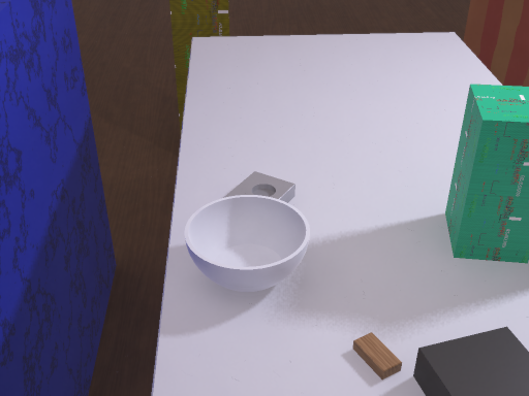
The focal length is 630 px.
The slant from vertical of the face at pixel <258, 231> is 36°.
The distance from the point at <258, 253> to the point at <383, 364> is 0.232m.
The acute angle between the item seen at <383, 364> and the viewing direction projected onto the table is 30°.
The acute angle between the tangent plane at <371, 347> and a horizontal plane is 0°.
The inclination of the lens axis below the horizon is 34°.
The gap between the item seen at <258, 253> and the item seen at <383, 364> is 0.109m.
